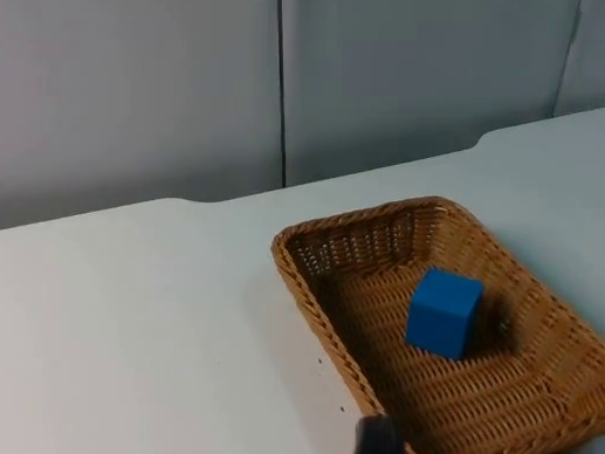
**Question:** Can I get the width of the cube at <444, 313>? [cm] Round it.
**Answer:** Approximately 5 cm.

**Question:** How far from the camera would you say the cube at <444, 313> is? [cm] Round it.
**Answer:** Approximately 58 cm.

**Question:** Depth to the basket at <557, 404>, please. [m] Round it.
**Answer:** Approximately 0.57 m.

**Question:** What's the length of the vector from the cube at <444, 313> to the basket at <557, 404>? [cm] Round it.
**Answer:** Approximately 11 cm.

